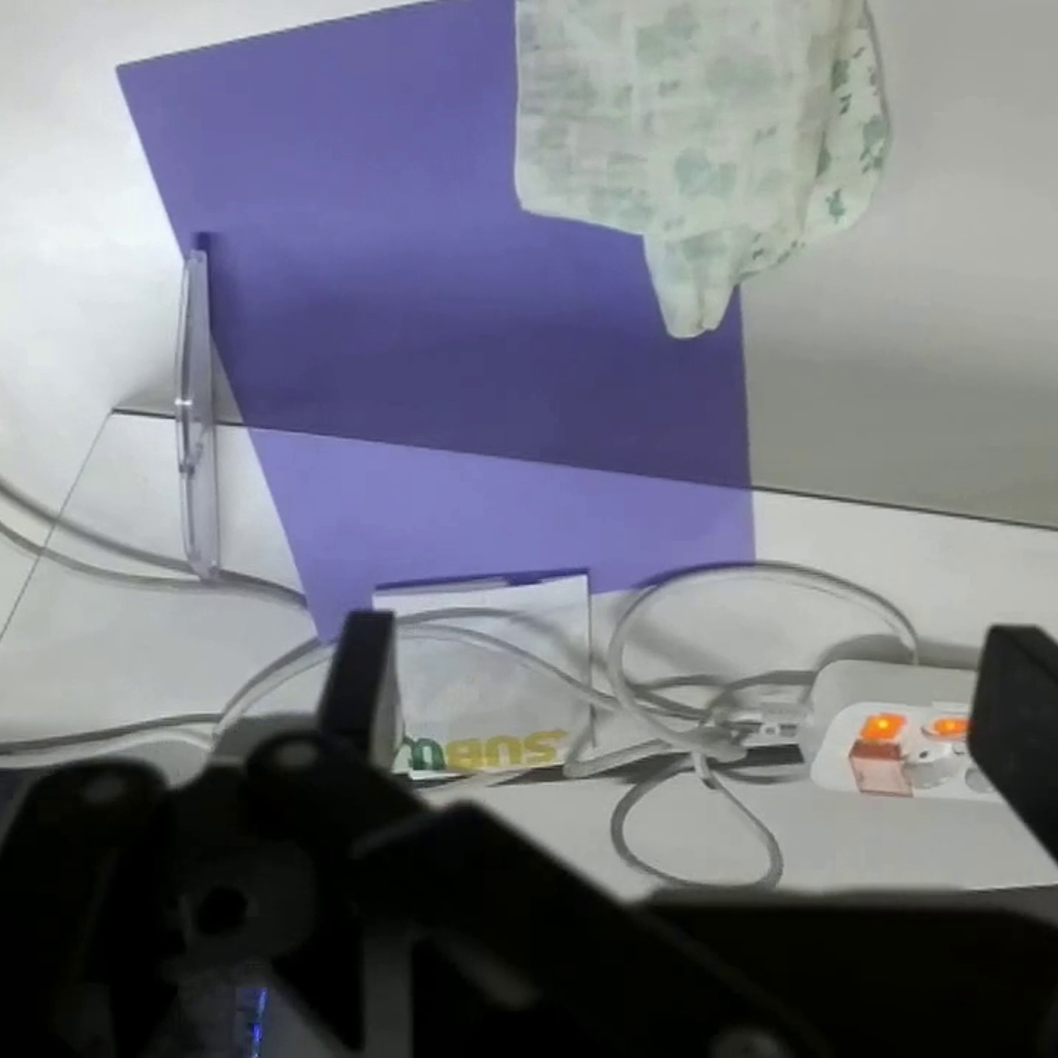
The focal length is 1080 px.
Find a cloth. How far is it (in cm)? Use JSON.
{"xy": [701, 112], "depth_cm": 43.8}
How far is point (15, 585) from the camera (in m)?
0.620
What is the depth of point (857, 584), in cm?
63.2
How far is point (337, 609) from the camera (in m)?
0.635
